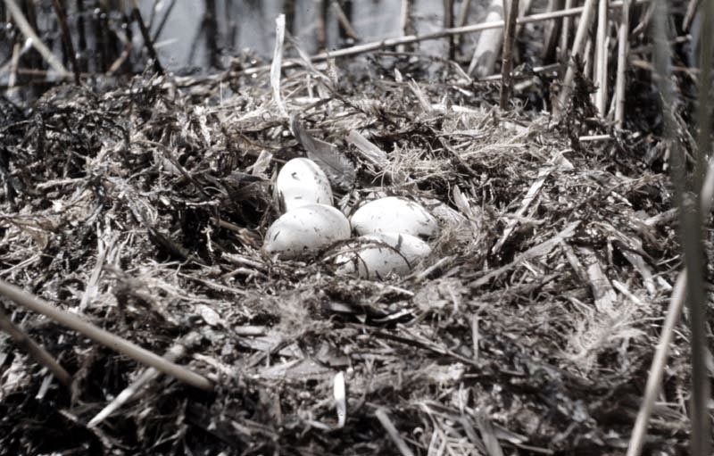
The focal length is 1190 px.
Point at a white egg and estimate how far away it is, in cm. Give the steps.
Location: (381, 254)
Edges: (334, 261), (430, 248)
Apparent span = sqrt((430 - 334)^2 + (261 - 248)^2) = 97 px
Real span: about 9.8 cm
Depth = focal length * real span / apparent span = 1190 * 9.8 / 97 = 120.2 cm
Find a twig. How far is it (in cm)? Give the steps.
Location: (142, 380)
Edges: (87, 426), (196, 334)
Apparent span = sqrt((196 - 87)^2 + (426 - 334)^2) = 143 px
Real span: about 12.6 cm
Depth = focal length * real span / apparent span = 1190 * 12.6 / 143 = 104.9 cm
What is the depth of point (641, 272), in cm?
117.8
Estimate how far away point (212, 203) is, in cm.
123.4
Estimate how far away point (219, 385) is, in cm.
105.5
